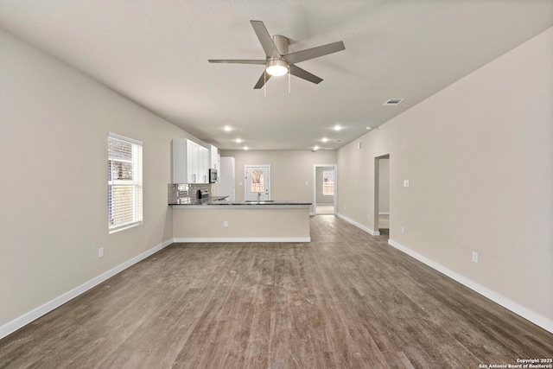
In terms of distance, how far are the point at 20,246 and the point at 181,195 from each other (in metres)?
3.51

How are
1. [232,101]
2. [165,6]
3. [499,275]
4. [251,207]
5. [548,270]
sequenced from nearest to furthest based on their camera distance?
[165,6] < [548,270] < [499,275] < [232,101] < [251,207]

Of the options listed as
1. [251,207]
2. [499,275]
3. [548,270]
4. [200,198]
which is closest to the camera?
[548,270]

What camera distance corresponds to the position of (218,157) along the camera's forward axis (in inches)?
316

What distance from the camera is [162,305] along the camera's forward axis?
265 cm

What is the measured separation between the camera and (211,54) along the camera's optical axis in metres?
2.49

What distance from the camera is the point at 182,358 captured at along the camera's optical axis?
184cm

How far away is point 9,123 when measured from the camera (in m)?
2.15

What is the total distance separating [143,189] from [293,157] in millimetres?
6293

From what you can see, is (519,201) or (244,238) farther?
(244,238)

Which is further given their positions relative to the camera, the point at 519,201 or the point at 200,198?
the point at 200,198

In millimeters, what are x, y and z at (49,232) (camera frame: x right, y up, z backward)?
(-2309, -484, -2527)

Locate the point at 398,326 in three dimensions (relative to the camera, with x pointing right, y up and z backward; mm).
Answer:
(1101, -1276, -2236)

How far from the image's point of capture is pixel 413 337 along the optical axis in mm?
2072

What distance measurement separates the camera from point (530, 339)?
2027mm

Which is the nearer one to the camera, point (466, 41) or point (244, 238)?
point (466, 41)

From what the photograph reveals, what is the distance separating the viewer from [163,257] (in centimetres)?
436

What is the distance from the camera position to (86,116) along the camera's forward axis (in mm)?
3021

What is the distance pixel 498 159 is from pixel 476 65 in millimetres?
1075

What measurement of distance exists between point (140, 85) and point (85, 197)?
5.13 ft

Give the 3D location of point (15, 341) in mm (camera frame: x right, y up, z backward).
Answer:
(-2142, -1293, -2041)

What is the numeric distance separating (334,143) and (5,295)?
25.7ft

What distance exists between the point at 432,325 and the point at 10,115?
417cm
